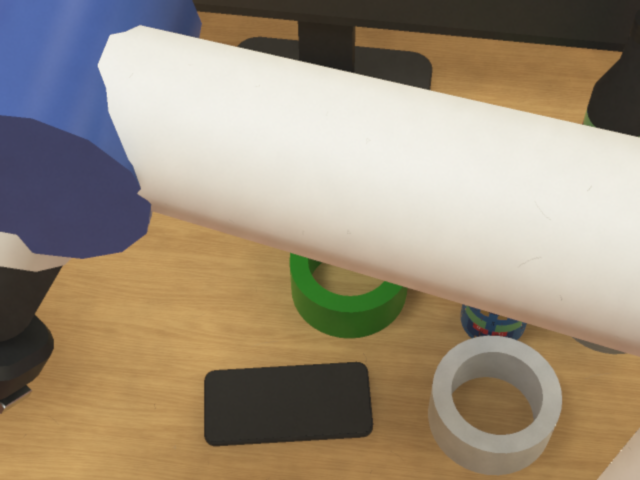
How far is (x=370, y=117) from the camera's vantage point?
344 millimetres

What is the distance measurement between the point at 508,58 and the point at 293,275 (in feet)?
1.29

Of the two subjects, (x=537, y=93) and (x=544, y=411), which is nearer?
(x=544, y=411)

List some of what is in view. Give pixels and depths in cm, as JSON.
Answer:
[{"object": "phone", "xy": [287, 404], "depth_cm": 87.6}]

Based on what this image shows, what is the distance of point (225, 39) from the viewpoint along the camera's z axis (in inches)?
44.83

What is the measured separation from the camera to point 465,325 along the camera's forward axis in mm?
910

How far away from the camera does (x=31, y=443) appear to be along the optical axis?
86.7 cm

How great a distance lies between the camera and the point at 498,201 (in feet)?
1.06

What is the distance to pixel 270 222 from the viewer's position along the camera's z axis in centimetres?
36.2

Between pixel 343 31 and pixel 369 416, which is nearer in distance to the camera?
pixel 369 416

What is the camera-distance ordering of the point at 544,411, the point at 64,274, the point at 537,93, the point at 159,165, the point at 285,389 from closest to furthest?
the point at 159,165 < the point at 544,411 < the point at 285,389 < the point at 64,274 < the point at 537,93

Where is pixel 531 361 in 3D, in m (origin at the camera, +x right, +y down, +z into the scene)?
(0.179, 0.103, 0.852)

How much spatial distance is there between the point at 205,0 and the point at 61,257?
580 millimetres

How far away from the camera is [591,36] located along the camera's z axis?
3.085 ft

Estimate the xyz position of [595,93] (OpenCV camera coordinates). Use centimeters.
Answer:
(24.6, -13.1, 89.7)

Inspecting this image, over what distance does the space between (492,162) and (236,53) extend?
0.11 metres

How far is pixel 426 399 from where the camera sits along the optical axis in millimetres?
886
